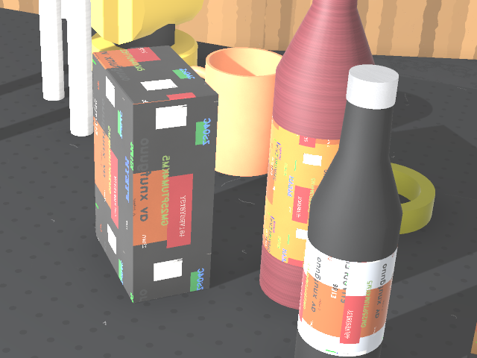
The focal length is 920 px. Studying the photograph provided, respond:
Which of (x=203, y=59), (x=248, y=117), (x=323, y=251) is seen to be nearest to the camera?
(x=323, y=251)

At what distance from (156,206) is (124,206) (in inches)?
1.15

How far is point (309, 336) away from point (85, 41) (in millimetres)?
453

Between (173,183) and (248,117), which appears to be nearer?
(173,183)

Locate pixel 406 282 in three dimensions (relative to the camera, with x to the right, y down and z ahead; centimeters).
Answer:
(14.1, 8.7, 77.1)

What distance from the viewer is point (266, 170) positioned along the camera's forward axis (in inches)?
36.67

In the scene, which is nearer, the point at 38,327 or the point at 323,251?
the point at 323,251

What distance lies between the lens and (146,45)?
1127 millimetres

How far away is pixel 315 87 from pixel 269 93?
25.0 cm

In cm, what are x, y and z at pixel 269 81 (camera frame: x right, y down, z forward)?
(3.0, -9.4, 88.4)

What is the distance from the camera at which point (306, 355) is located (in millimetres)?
630

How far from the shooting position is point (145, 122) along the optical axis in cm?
65.4

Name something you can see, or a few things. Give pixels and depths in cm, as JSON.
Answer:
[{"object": "mug", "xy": [242, 107], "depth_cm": 89.0}]

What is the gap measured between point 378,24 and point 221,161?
285.8 centimetres

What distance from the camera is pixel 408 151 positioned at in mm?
998

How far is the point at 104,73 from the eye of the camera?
703mm

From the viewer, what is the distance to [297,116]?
0.657 metres

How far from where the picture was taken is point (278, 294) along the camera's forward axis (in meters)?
0.731
